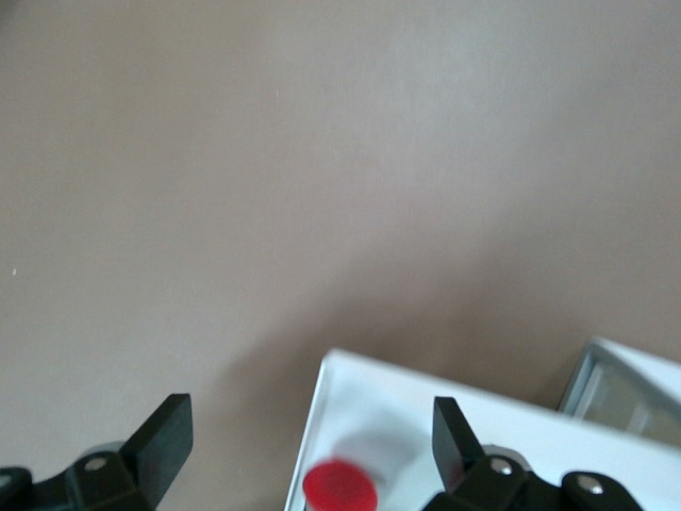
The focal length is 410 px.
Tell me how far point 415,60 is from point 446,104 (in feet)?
0.14

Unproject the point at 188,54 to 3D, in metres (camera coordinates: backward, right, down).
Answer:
(-0.353, -0.134, -0.175)

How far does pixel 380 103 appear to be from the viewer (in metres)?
0.34

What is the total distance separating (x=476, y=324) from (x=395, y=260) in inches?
3.45

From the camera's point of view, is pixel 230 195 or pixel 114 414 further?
pixel 114 414

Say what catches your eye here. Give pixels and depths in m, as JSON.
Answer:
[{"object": "red cap", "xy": [341, 487], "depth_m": 0.202}]

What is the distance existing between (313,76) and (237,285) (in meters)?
0.19

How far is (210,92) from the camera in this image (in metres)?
0.35

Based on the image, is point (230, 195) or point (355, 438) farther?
point (230, 195)

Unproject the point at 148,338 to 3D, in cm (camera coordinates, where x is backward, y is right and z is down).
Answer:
(-40.0, -19.0, 7.9)

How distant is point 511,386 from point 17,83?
527mm

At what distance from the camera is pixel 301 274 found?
36.7cm

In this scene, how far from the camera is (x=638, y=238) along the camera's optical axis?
0.32 m

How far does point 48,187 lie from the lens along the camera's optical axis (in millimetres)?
393

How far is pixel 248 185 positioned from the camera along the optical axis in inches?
14.26

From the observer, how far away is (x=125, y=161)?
1.236 feet

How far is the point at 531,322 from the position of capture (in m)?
0.34

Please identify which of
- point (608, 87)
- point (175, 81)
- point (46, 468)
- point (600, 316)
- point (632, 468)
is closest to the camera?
point (632, 468)
